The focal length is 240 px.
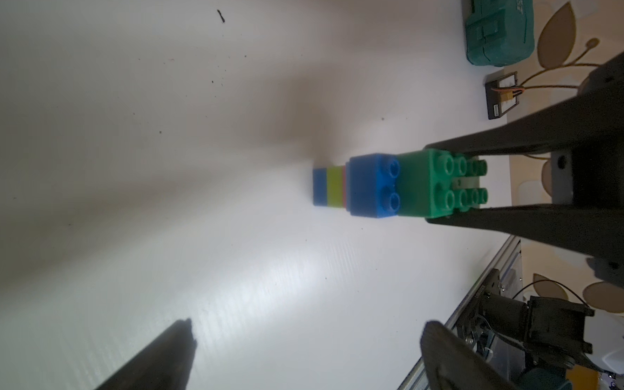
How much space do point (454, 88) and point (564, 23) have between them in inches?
13.78

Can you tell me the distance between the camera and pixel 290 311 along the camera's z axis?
0.656 ft

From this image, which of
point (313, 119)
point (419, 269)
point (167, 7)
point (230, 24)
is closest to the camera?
point (167, 7)

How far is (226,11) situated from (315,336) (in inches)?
10.14

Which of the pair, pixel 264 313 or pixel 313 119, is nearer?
pixel 264 313

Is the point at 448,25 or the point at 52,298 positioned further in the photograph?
the point at 448,25

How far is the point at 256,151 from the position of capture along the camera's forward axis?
0.589ft

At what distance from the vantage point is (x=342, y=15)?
0.763 ft

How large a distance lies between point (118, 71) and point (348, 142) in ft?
0.597

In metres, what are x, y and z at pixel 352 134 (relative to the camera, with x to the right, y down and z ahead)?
(0.042, -0.058, 0.243)

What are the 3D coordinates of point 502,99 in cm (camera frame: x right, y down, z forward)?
(36.8, -17.3, 46.4)

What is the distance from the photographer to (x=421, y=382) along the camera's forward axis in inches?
13.10

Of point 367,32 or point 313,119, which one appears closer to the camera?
point 313,119

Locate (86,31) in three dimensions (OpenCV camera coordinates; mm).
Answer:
(-118, -80, 122)

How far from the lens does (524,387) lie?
58.2cm

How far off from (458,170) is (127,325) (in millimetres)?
207

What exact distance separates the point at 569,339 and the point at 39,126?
0.581 meters

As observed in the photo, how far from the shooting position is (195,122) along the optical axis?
0.504 feet

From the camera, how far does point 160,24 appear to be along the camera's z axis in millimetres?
142

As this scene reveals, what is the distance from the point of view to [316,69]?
0.214 metres

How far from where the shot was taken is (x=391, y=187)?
146 mm

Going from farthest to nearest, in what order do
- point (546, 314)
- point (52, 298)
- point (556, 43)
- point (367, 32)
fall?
point (556, 43) > point (546, 314) > point (367, 32) > point (52, 298)

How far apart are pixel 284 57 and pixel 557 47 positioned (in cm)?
65.0
